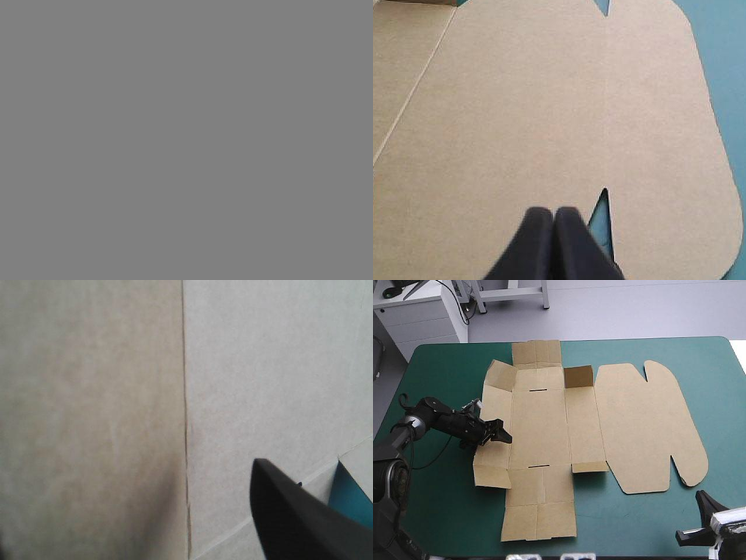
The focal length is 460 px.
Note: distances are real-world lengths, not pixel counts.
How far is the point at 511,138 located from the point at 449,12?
219 mm

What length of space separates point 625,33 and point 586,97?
0.129m

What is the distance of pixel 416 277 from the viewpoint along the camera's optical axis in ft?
0.956

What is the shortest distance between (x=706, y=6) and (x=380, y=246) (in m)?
0.467

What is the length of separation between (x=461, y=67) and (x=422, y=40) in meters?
0.064

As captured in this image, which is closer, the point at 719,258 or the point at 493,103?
the point at 719,258

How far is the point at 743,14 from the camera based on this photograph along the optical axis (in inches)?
22.30

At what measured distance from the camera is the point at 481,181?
349mm

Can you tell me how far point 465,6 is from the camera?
0.541 m

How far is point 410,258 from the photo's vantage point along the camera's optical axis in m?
0.300

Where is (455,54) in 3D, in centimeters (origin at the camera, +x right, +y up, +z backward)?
(-10.6, 8.7, -46.8)

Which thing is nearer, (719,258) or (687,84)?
(719,258)

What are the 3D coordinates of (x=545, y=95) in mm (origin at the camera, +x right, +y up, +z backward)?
(-13, 41, -430)

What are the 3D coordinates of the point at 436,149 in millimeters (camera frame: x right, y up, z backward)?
(-98, -7, -370)

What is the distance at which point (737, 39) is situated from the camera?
0.525 meters

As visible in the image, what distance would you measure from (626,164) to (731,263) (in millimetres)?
103

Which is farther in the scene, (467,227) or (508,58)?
(508,58)

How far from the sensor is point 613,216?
1.095 ft

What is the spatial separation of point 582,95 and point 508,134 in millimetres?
86

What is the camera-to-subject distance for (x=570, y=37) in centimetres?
50.7

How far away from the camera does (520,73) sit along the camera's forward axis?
453 millimetres
